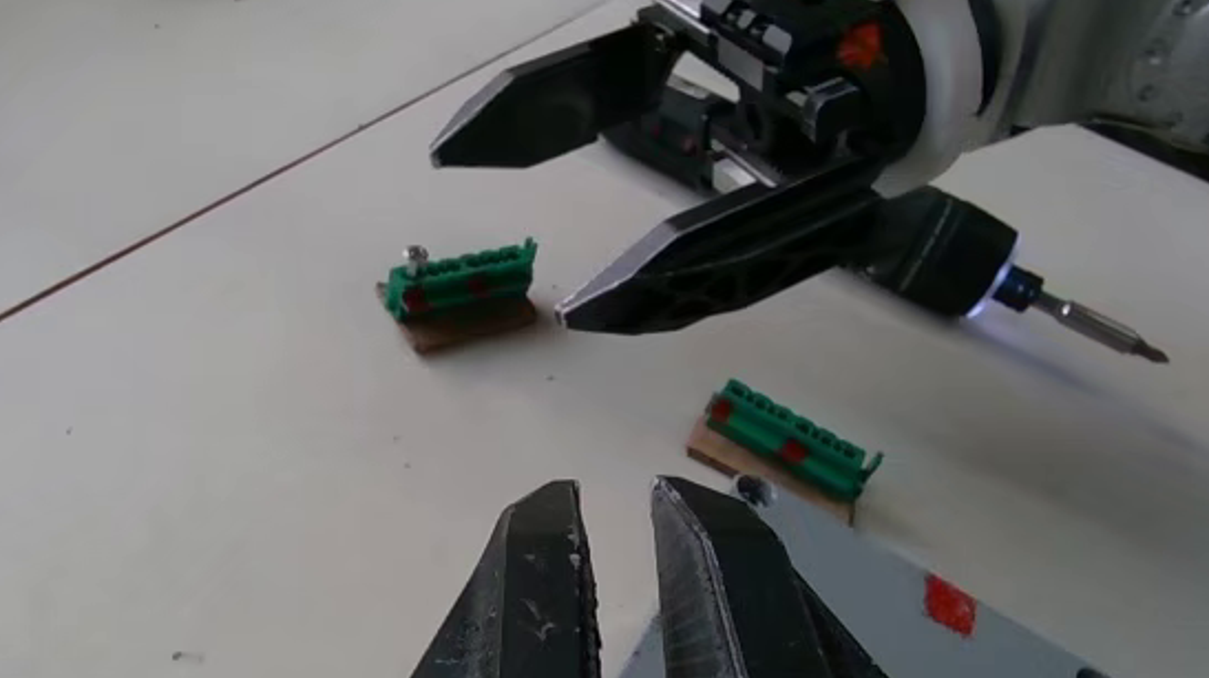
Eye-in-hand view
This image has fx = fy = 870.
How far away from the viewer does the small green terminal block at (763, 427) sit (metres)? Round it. 0.24 metres
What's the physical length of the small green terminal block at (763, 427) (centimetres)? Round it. 5 centimetres
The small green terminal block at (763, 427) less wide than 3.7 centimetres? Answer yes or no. Yes
